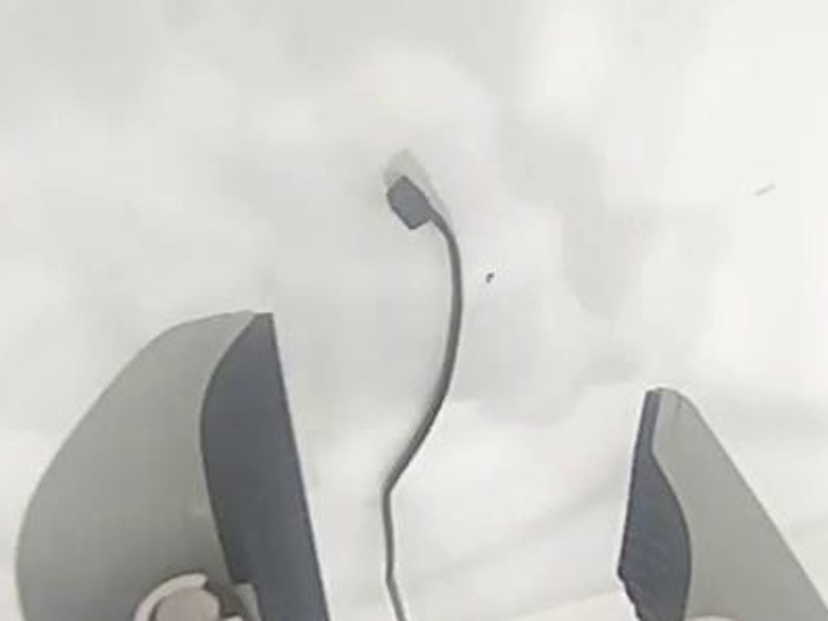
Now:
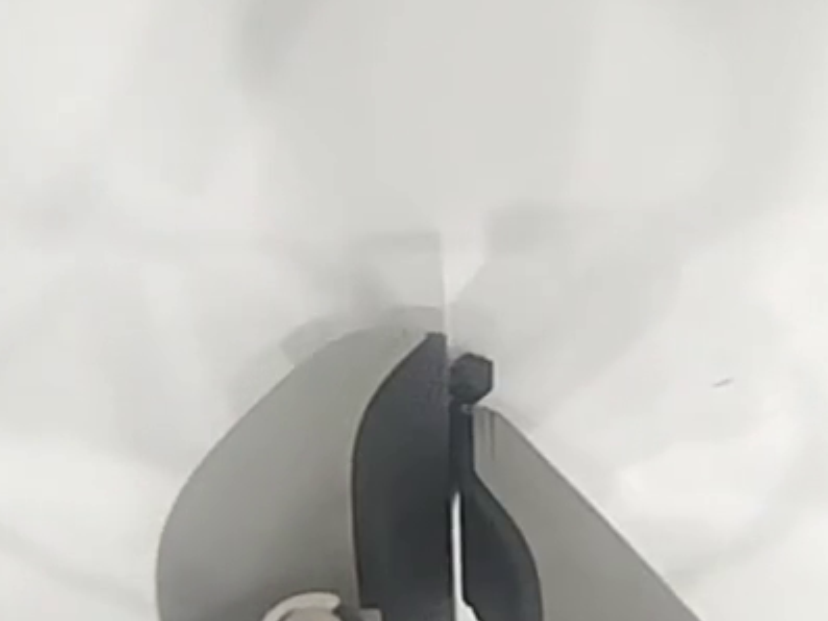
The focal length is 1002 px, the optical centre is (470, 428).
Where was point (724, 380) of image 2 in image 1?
[750, 193]
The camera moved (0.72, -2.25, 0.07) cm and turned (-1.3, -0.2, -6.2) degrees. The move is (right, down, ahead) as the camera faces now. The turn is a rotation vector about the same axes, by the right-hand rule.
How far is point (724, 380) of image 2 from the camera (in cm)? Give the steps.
Match in image 1: (750, 193)
Lens distortion: small
Corrected for the turn = (750, 193) rotated by (1.3, 0.2, 6.2) degrees = (780, 201)
Shift in y = 201 - 380 = -179 px
Pixels from centre = 201 - 428 = -227 px
Depth = (focal length · move down - pixels from centre · move ahead) / shift = (1002 · (-2.25) - (-227) · 0.07) / (-179) = (-2254.5 - (-15.89)) / (-179) = -2238.61 / (-179) = 12.5 cm
